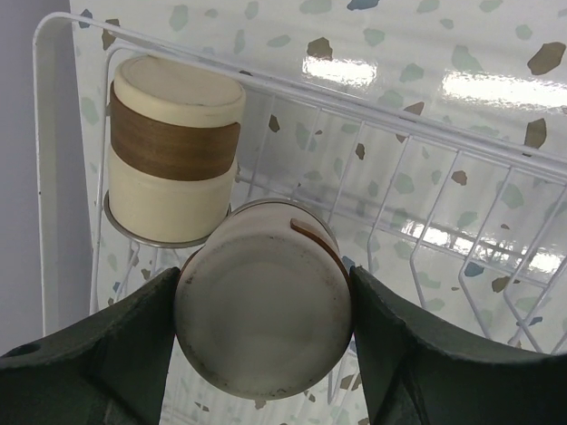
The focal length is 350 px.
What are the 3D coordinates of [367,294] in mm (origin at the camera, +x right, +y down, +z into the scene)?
(27, 27, 114)

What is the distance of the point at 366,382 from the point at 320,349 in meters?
0.020

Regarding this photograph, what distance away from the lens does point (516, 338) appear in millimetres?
245

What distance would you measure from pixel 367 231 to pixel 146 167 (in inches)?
6.30

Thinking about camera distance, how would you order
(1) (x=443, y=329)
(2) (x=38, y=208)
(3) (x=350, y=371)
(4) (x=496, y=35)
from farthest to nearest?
(2) (x=38, y=208) → (3) (x=350, y=371) → (4) (x=496, y=35) → (1) (x=443, y=329)

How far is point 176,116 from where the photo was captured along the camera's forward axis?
0.157m

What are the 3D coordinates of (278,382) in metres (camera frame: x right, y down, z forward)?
(-0.002, 0.060, 0.123)

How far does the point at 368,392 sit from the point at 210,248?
7.1 centimetres

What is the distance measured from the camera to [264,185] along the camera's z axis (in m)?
0.275

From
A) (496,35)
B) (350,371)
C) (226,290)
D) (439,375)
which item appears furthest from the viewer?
(350,371)

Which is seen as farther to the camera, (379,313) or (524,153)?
(524,153)

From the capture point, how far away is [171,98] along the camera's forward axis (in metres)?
0.158

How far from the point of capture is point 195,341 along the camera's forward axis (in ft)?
0.396

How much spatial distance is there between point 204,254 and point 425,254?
18.5 cm

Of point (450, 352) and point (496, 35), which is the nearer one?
point (450, 352)

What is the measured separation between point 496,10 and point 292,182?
0.162 metres

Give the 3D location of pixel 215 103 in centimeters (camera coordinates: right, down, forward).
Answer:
(-3.2, -5.1, 16.5)

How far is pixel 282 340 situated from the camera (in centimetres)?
12.0

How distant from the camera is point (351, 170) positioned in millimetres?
250

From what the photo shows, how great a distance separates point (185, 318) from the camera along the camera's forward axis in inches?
4.72

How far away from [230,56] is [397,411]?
24.1 cm

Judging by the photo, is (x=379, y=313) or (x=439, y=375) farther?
(x=379, y=313)

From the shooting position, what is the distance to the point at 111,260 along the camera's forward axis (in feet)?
1.166
